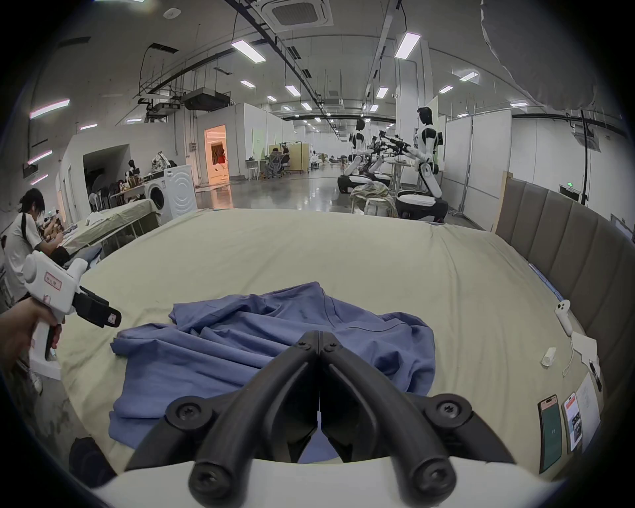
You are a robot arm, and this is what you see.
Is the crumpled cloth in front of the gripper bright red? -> No, it's blue.
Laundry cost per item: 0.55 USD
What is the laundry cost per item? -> 0.55 USD
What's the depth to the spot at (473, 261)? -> 51.9 cm
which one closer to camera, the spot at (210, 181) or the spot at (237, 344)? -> the spot at (237, 344)
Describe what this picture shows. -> A black gripper is in front of a crumpled blue garment on a bed with a pale cover, in a large bright room with robots and people in the background.
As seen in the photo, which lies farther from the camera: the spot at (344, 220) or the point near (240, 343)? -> the spot at (344, 220)
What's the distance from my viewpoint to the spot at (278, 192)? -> 427.3 cm
